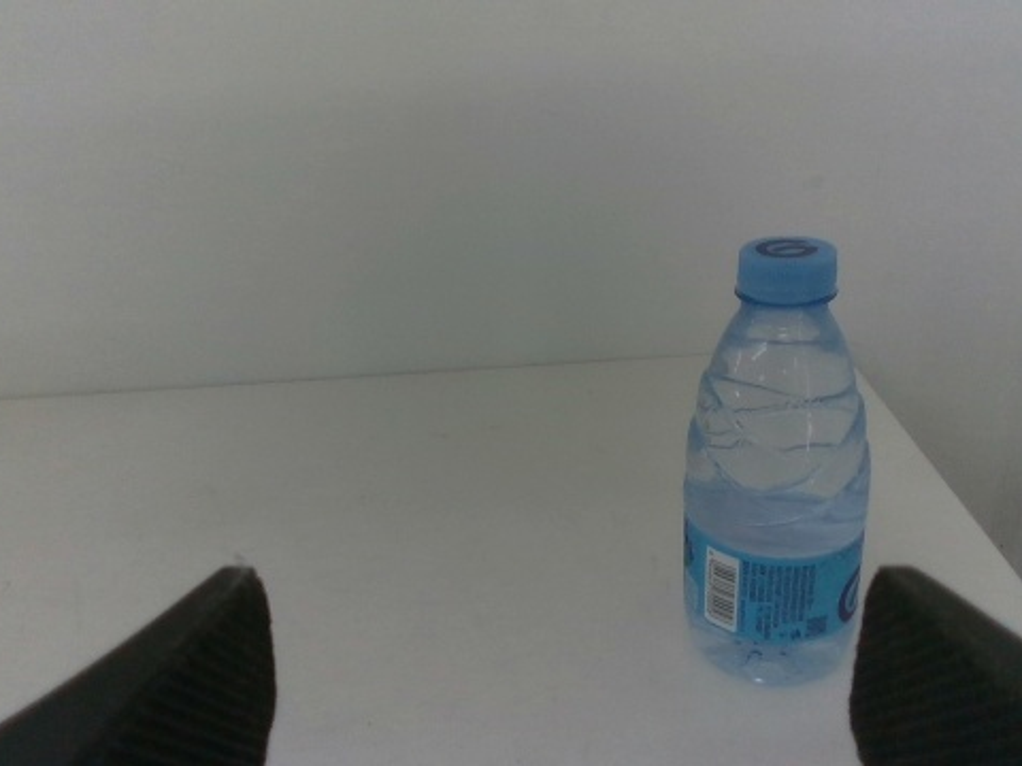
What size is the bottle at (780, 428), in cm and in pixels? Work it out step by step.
Physical span ≈ 16.6 cm
Endpoints: (763, 684), (793, 238)
Span in pixels = √((793 - 763)² + (684 - 238)²) = 447 px
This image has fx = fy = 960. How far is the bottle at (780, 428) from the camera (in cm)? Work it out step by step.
Distance = focal length × physical span / span in pixels = 960 × 16.6 / 447 = 35.7 cm
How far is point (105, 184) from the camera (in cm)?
59.7
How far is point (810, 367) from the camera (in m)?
0.326
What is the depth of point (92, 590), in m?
0.434
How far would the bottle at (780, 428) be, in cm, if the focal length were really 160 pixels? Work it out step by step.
Distance = focal length × physical span / span in pixels = 160 × 16.6 / 447 = 5.9 cm
